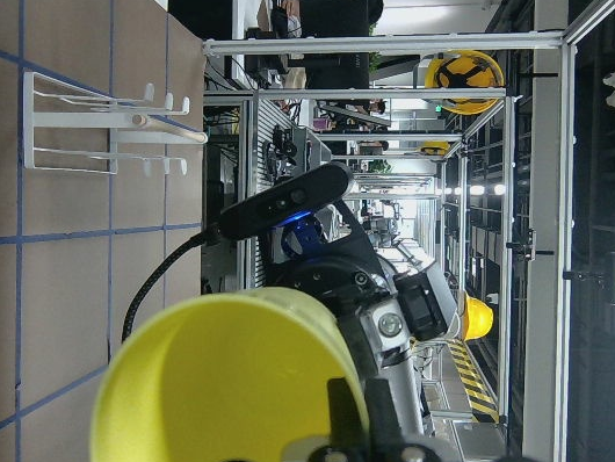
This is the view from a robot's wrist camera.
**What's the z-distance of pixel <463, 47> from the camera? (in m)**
I'd say 1.338 m.

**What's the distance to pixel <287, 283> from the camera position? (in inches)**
It's about 11.8 in away.

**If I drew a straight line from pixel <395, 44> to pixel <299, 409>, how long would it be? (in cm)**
approx 130.0 cm

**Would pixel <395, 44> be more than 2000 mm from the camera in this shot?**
no

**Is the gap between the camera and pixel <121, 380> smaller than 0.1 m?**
no

